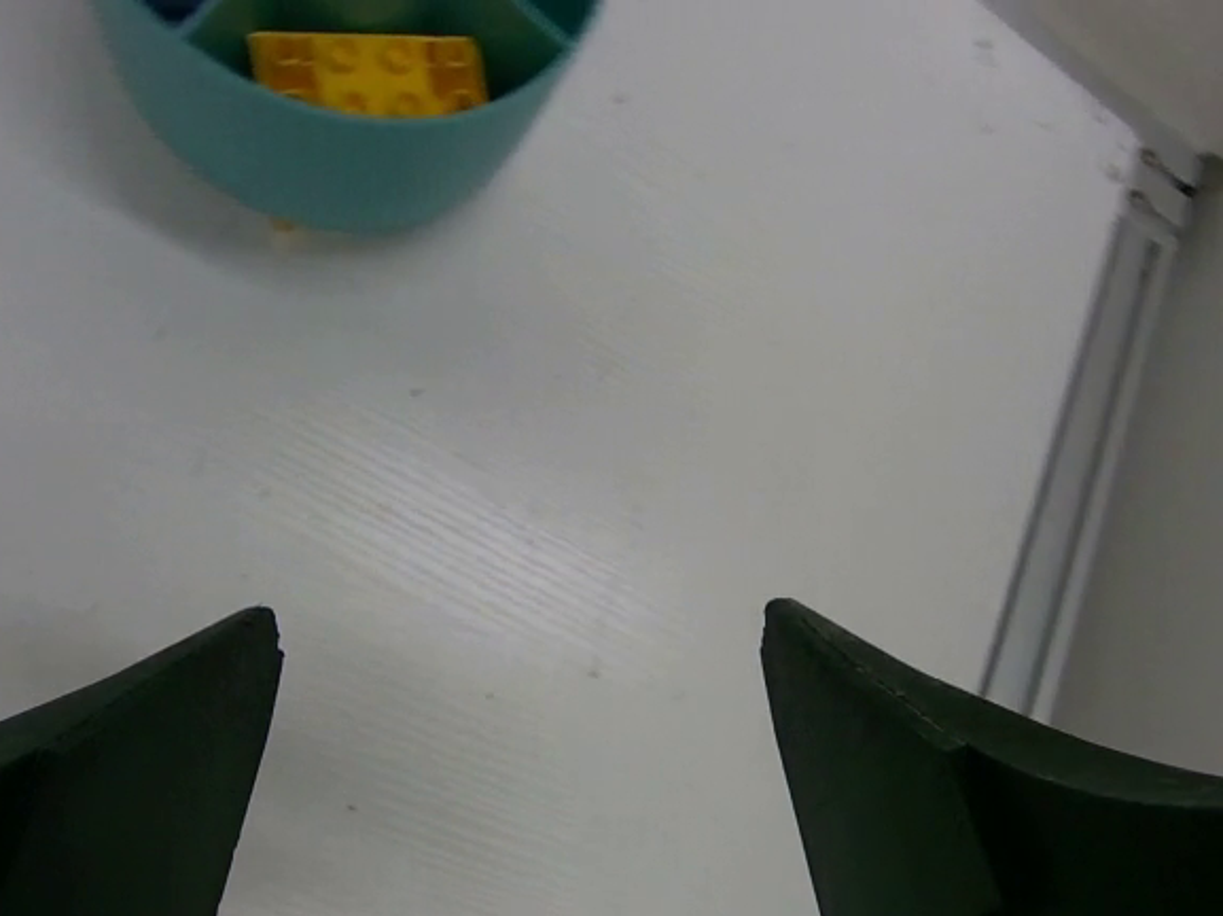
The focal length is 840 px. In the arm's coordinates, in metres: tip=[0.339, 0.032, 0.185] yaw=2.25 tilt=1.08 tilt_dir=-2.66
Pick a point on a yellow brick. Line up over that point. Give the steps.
Yellow brick: at (382, 75)
Where the gripper would land: (388, 642)
Gap right in the image ≈ -0.018 m
Gap up in the image ≈ 0.160 m
Image right, in the arm's axes = (cos(yaw), sin(yaw)) = (cos(2.25), sin(2.25)) = (-0.628, 0.778)
Image up, in the arm's axes = (-sin(yaw), cos(yaw)) = (-0.778, -0.628)
Move = gap right · image right + gap up · image up = -0.018 · (-0.628, 0.778) + 0.160 · (-0.778, -0.628) = (-0.113, -0.114) m
Goal = tip + move = (0.339, 0.032) + (-0.113, -0.114) = (0.226, -0.082) m
Distance to move = √((-0.113)² + (-0.114)²) = 0.161 m
Lined up already (within 0.02 m)? 0.161 ≥ 0.02, so no
